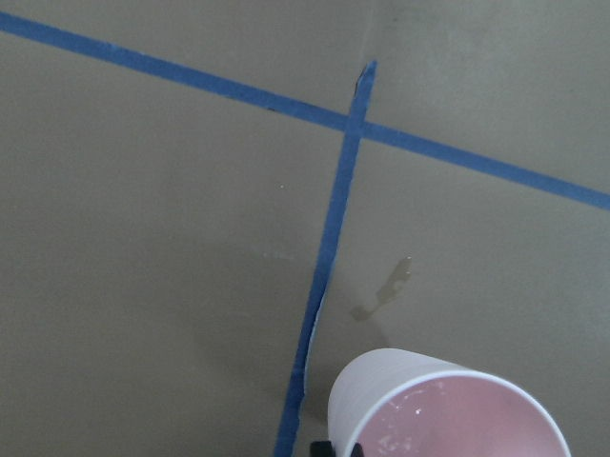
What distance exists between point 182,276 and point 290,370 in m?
0.074

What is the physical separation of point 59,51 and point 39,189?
7.2cm

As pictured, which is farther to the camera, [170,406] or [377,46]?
[377,46]

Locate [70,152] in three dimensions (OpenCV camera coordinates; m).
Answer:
(-0.117, -0.039, 0.221)

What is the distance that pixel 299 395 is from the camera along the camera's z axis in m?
0.230

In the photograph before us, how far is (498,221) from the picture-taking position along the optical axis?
0.861 feet

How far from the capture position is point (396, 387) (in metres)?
0.182

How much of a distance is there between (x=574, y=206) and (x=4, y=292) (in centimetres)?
31.9

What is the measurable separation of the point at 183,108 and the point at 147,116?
0.75 inches

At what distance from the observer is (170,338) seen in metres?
0.221

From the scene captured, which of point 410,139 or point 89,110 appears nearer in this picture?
point 89,110

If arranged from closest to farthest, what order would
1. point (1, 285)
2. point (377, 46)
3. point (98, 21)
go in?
point (1, 285)
point (98, 21)
point (377, 46)

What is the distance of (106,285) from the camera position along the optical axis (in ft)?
0.715

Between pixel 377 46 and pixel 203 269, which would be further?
pixel 377 46

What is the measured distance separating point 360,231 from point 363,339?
59 millimetres

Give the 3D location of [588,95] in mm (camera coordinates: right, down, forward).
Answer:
(182, -87, 284)

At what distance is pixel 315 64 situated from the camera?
25.1 cm

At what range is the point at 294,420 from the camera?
0.751ft

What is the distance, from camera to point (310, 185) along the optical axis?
9.56 inches

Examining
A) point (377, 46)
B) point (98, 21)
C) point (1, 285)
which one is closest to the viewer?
point (1, 285)

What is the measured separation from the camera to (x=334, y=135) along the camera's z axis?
0.248 meters

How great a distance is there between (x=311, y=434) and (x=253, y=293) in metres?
0.079

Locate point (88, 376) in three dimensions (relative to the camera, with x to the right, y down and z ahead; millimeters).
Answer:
(-104, 70, 212)
